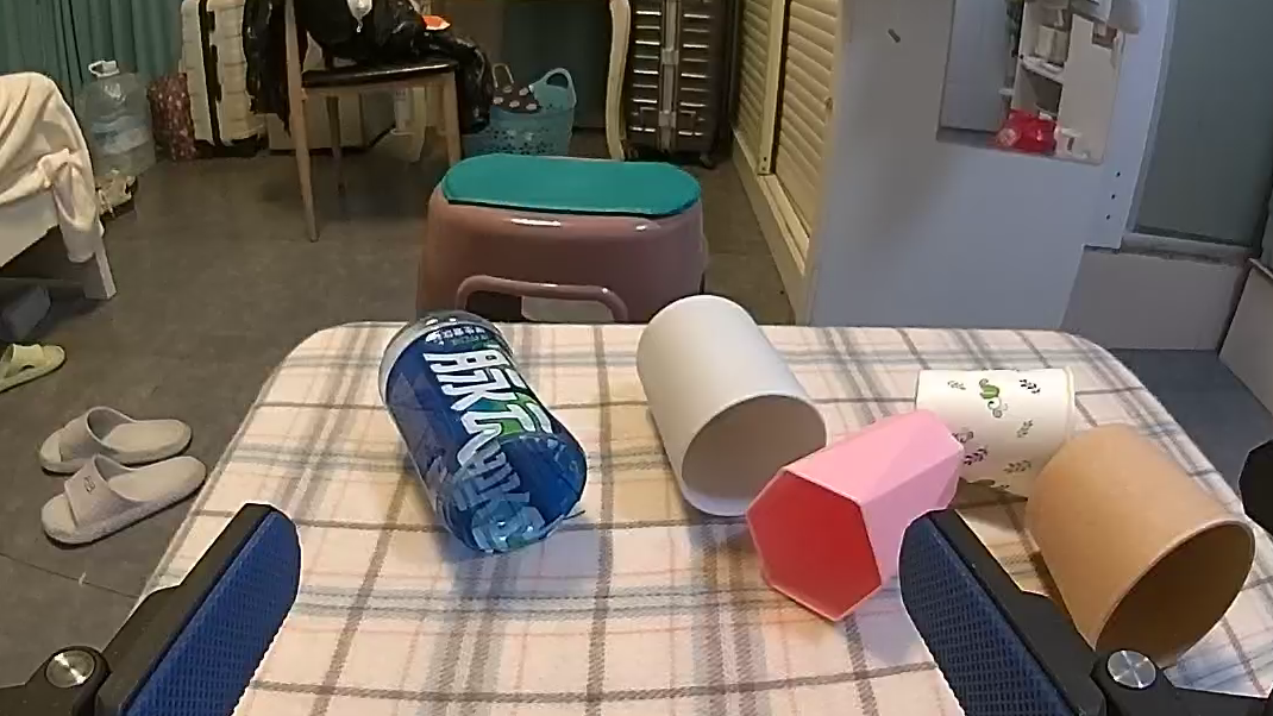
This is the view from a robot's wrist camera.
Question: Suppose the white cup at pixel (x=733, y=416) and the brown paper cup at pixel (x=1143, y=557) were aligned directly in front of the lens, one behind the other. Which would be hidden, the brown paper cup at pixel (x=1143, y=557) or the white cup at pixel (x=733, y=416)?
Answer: The white cup

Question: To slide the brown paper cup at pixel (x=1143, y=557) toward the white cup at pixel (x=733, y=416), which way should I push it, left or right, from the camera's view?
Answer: Left

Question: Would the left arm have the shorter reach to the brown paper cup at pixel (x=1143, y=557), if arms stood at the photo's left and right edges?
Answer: No

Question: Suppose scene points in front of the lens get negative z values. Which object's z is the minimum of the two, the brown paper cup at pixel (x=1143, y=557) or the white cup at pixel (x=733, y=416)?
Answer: The white cup

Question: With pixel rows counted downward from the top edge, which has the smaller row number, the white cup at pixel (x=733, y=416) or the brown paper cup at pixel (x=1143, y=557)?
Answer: The white cup

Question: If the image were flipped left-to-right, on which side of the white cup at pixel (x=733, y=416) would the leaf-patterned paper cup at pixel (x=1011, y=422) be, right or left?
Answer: Left

